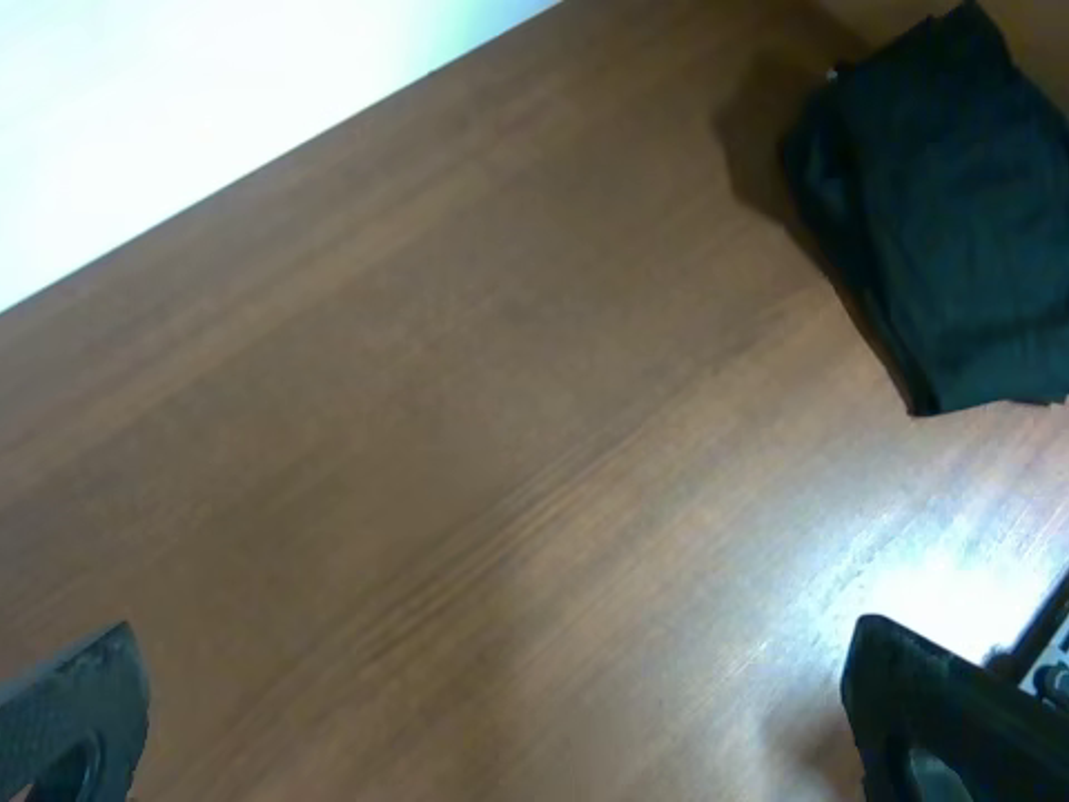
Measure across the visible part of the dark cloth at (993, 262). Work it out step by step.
Real size ~ 35.8 cm
Edges: (876, 53), (1067, 393)
Apparent size = sqrt((1067 - 876)**2 + (393 - 53)**2) = 390 px
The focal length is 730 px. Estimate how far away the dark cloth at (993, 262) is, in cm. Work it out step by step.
Distance from the camera = focal length * real size / apparent size = 730 * 35.8 / 390 = 67.0 cm
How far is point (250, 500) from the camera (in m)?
0.549
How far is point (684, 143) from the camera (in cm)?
73.9
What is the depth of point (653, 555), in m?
0.564
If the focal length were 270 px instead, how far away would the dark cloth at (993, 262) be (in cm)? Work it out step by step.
Distance from the camera = focal length * real size / apparent size = 270 * 35.8 / 390 = 24.8 cm
